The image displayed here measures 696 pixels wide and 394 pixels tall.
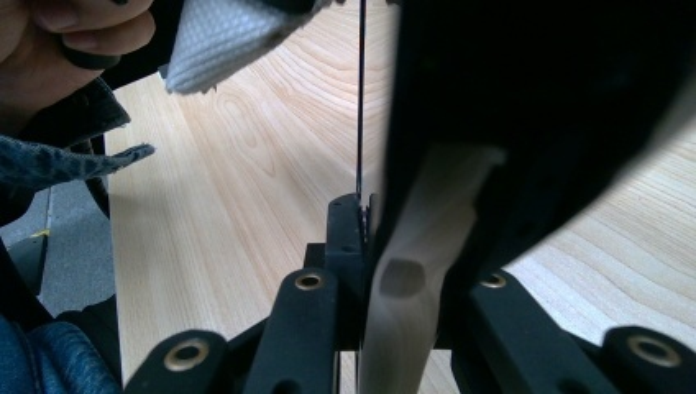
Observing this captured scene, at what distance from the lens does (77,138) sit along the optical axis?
21.0cm

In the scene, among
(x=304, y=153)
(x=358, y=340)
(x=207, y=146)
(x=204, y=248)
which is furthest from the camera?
(x=207, y=146)

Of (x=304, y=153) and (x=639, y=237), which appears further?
(x=304, y=153)

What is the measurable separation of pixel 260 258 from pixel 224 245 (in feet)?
0.101

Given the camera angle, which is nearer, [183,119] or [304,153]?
[304,153]

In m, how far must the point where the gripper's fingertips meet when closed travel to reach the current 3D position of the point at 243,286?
0.125

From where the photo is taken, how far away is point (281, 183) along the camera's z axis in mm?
264

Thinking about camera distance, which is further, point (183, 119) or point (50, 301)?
point (50, 301)

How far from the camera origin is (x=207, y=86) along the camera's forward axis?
0.133 m

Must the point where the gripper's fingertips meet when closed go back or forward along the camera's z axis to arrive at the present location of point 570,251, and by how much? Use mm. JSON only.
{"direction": "forward", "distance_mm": 70}

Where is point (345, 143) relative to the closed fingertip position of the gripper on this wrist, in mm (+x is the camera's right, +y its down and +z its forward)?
(-10, -51, 170)

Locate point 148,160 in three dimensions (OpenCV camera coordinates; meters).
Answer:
(-0.180, -0.034, 0.322)

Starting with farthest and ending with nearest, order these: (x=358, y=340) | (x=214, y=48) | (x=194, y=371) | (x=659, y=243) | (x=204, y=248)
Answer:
(x=204, y=248) → (x=659, y=243) → (x=214, y=48) → (x=358, y=340) → (x=194, y=371)

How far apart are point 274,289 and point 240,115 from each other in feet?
0.673

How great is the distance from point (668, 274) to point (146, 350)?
0.863 feet

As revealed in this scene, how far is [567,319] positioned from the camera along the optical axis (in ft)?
0.526

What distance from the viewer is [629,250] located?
17.7 cm

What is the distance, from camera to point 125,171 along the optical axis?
31.7cm

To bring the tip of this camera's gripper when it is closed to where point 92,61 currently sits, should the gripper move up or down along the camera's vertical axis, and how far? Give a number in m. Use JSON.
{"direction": "up", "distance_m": 0.074}

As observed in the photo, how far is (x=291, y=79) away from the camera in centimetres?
37.7

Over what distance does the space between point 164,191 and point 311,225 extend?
0.137m

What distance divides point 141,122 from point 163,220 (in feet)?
0.564

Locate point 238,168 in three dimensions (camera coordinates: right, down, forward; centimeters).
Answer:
(-8.7, -2.4, 28.7)

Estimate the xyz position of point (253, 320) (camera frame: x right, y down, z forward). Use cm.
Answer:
(-5.0, 6.6, 19.1)

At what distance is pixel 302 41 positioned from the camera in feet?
1.450

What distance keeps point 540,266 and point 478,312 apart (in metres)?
0.138

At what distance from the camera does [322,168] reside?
0.876 ft
